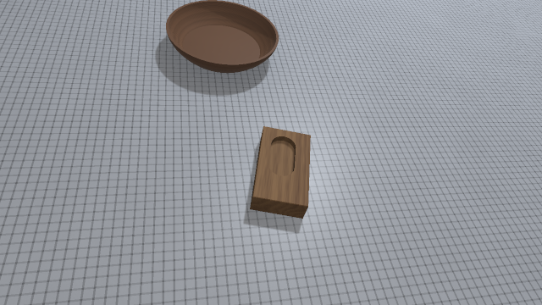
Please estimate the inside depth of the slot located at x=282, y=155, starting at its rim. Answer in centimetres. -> 0.6
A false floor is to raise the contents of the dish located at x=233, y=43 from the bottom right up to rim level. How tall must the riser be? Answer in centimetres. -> 2.5
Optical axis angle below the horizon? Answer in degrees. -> 49
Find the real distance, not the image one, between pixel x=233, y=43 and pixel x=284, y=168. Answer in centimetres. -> 21.6
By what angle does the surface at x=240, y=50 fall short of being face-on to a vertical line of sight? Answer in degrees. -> 0
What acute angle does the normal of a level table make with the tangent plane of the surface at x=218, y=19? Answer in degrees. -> 44
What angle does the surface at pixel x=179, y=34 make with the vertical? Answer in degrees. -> 44
